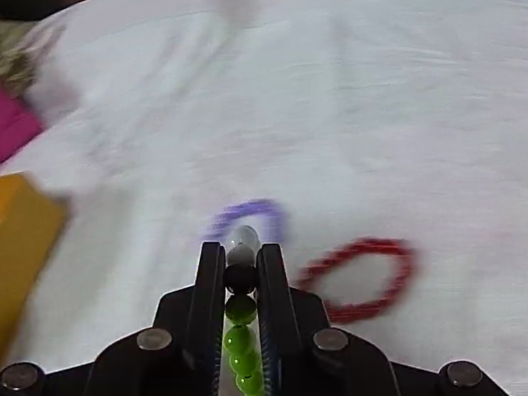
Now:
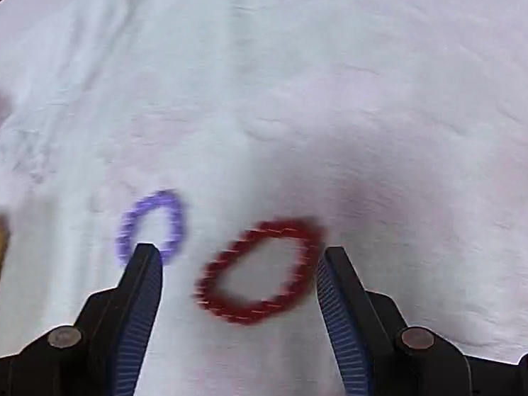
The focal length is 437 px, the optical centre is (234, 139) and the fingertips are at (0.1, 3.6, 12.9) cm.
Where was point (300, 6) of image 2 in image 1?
[401, 67]
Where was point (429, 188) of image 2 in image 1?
[507, 229]
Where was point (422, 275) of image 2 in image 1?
[499, 297]
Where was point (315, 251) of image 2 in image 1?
[408, 267]
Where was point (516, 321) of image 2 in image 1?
out of view
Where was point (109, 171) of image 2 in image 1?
[199, 175]
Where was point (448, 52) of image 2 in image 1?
out of view
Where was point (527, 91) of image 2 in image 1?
out of view
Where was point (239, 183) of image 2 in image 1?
[339, 203]
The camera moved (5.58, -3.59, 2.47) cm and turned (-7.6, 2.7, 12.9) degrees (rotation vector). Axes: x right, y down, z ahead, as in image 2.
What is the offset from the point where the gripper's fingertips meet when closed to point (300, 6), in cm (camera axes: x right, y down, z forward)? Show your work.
Same point in image 1: (401, 67)
Lens distortion: too large to triangulate
Depth ≈ 33.2 cm
Right of the camera ≈ 5.3 cm
Down from the camera ≈ -10.5 cm
Offset = (right, down, depth) − fingertips = (5.3, -10.5, 33.2) − (0.1, 3.6, 12.9) = (5.2, -14.1, 20.3) cm
Would the fingertips close on that exact spot? no
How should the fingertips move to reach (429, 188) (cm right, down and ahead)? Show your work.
Same point in image 1: (507, 229)
Lens distortion: significant, but it mostly cancels in the depth
Corrected for the turn = (507, 229) rotated by (7.6, -2.7, -12.9) degrees = (483, 110)
Shift in y = 110 − 188 = -78 px
Pixels from centre = 110 − 139 = -29 px
Depth = (focal length × move down − pixels from centre × move ahead) / shift = (437 × (-3.59) − (-29) × 2.47) / (-78) = (-1568.83 − (-71.63)) / (-78) = -1497.2 / (-78) = 19.2 cm
Right of the camera ≈ 9.3 cm
Down from the camera ≈ 2.4 cm
Offset = (right, down, depth) − fingertips = (9.3, 2.4, 19.2) − (0.1, 3.6, 12.9) = (9.2, -1.2, 6.3) cm
Would the fingertips close on that exact spot? no
